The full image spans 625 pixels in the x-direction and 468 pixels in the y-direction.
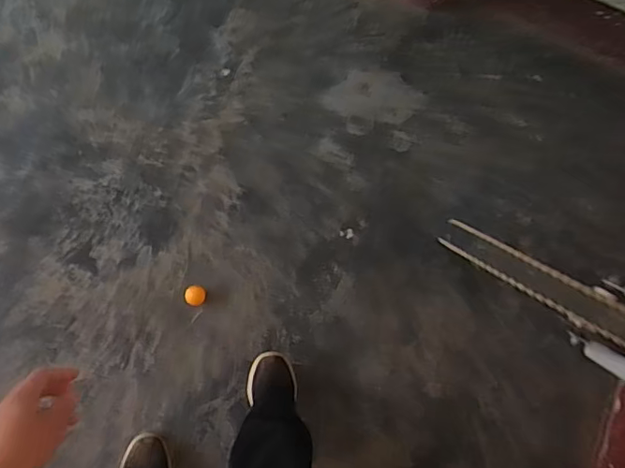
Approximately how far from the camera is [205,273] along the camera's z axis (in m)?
1.115

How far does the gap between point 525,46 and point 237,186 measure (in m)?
0.770

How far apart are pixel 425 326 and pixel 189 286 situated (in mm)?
538

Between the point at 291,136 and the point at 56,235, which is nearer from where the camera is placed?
the point at 56,235

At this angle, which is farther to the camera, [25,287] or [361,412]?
[361,412]

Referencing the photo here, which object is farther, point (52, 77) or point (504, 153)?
point (504, 153)

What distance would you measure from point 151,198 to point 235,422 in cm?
50.5

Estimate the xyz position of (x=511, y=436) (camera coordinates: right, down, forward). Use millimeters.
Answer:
(459, 471, 1252)

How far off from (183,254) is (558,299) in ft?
2.347

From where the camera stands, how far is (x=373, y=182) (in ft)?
3.994

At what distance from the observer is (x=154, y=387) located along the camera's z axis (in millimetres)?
1074

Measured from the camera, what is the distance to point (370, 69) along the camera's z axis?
1237 millimetres

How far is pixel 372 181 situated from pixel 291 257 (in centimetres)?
25.9

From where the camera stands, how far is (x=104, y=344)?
105.8cm

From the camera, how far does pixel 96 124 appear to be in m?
1.101

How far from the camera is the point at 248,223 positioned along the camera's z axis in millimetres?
1139

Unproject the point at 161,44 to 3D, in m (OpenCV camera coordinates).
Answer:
(-0.332, -0.416, 1.145)

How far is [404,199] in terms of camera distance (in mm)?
1228

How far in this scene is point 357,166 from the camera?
1.214 m

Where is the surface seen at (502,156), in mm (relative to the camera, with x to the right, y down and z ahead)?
(447, -182, 1277)

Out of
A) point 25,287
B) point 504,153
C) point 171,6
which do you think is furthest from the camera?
point 504,153

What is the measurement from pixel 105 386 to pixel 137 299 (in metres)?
0.186

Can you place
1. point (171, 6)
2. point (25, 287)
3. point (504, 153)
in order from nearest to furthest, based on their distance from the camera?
point (25, 287) → point (171, 6) → point (504, 153)
